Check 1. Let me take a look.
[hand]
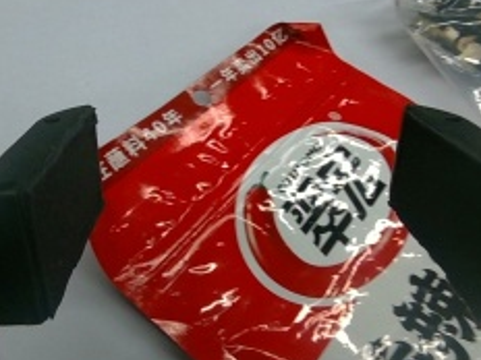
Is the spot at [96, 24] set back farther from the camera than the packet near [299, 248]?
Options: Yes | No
Yes
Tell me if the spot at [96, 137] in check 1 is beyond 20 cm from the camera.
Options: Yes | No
No
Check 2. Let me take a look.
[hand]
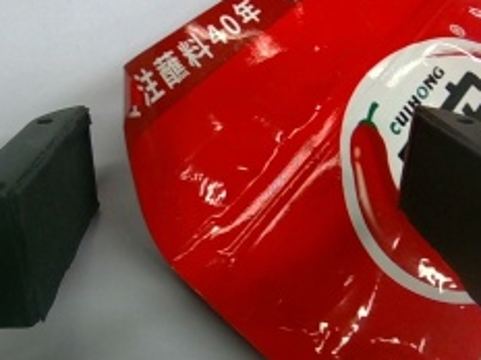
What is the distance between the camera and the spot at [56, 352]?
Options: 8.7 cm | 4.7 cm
8.7 cm
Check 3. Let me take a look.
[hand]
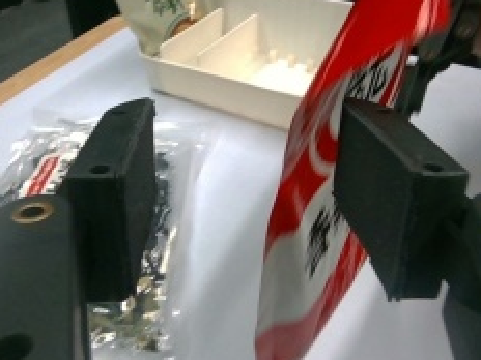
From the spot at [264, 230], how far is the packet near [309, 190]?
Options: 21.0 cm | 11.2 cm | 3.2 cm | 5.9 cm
21.0 cm
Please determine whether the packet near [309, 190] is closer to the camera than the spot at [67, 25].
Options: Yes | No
Yes
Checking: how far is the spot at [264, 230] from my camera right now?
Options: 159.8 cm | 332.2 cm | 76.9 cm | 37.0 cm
37.0 cm
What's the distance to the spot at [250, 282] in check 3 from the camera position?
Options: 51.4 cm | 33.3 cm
33.3 cm
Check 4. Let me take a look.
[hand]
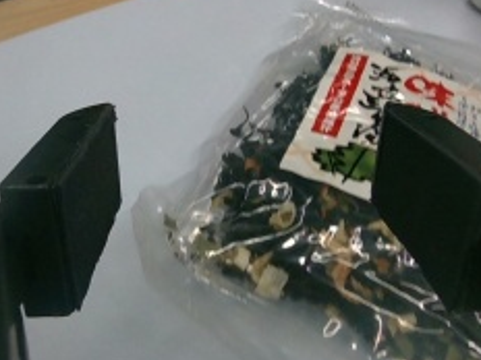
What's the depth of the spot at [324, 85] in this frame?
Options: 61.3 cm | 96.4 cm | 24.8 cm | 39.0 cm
24.8 cm
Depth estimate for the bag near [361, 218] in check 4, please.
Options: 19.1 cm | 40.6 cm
19.1 cm
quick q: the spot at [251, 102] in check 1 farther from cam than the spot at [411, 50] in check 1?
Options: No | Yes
No
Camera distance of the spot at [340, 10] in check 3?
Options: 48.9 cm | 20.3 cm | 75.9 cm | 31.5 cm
48.9 cm
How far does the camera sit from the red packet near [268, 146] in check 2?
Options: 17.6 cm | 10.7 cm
10.7 cm
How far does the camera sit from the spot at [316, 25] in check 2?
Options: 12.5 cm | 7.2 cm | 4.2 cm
12.5 cm
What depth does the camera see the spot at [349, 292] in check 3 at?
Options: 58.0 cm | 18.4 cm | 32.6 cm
32.6 cm
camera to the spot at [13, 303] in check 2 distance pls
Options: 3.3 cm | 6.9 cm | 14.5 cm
6.9 cm
